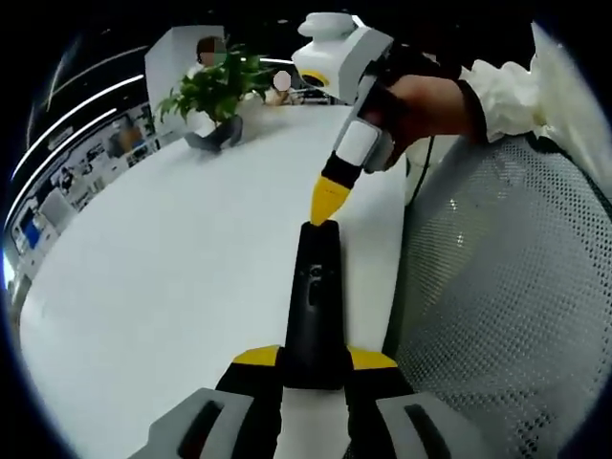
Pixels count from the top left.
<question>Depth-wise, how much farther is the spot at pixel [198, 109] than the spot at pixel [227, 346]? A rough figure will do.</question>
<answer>291 mm.</answer>
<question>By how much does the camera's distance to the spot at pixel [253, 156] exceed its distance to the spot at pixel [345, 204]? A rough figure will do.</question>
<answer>147 mm.</answer>
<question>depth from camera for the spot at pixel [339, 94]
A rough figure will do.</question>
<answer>139 mm.</answer>
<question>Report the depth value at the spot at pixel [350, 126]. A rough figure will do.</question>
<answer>110 mm.</answer>
